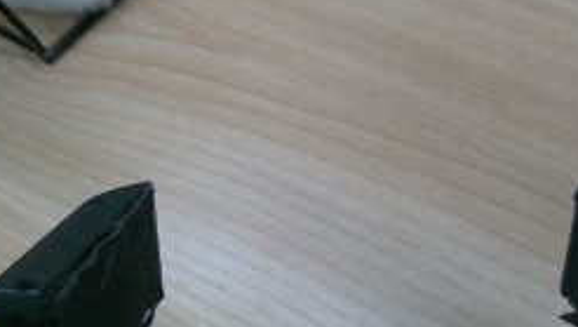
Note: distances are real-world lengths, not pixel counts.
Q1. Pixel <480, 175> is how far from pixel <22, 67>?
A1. Approximately 17.4 centimeters

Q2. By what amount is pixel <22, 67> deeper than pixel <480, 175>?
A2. Approximately 4.7 centimeters

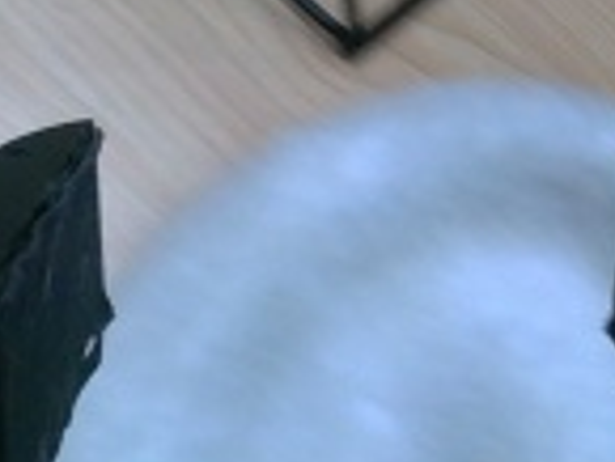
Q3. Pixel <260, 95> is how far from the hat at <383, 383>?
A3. Approximately 6.8 centimeters

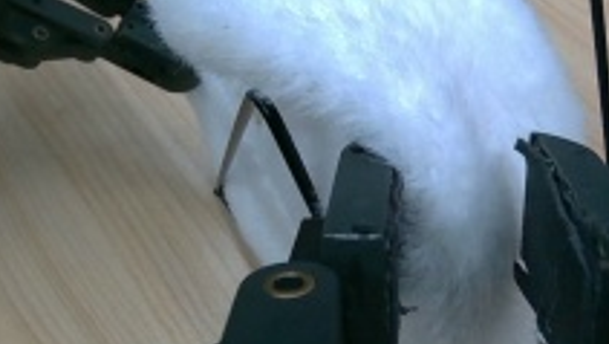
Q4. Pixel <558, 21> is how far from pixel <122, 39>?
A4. Approximately 25.1 centimeters

